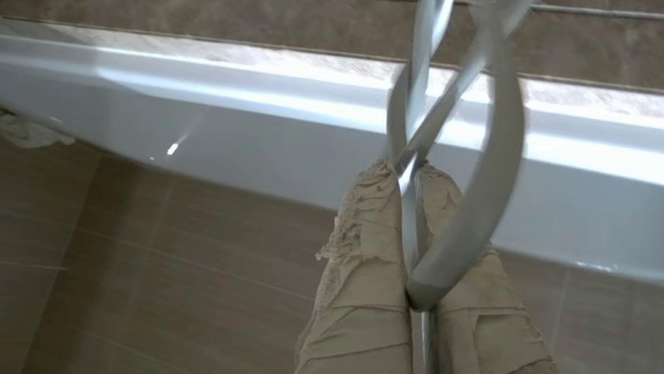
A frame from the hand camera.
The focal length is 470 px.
**quick q: the surface at x=68, y=134 under 50cm from the cam? Yes or no?**
No.

**quick q: the surface at x=189, y=356 under 300cm from the cam? Yes or no?**
Yes.

**quick q: the surface at x=75, y=201 under 400cm from the cam? Yes or no?**
Yes.

